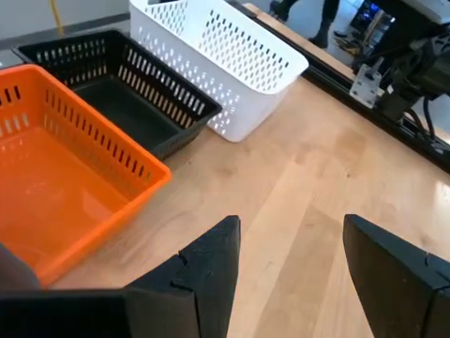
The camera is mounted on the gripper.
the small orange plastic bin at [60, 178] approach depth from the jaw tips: 5.5 inches.
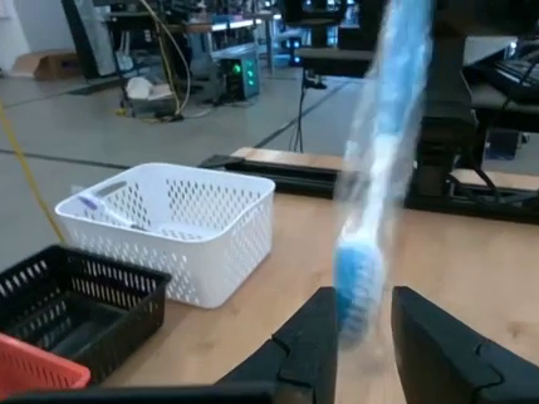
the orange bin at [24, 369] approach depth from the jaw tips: 5.6 inches.
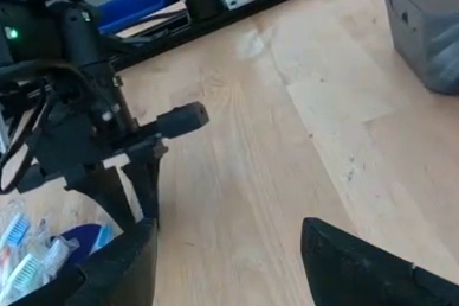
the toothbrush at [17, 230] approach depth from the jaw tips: 8.4 inches.
